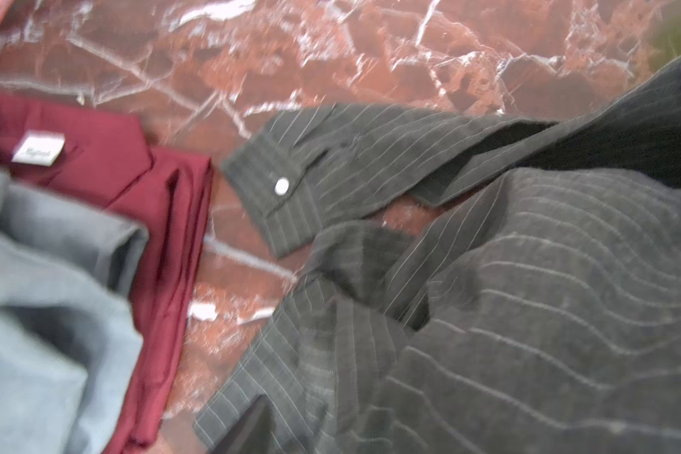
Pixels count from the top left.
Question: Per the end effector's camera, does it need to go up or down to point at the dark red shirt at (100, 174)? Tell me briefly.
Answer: Up, in the camera frame.

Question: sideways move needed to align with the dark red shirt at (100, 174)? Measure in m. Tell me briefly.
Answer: For the dark red shirt at (100, 174): 0.205 m to the left.

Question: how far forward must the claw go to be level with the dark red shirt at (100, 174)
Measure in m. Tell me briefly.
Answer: 0.170 m along the approach axis.

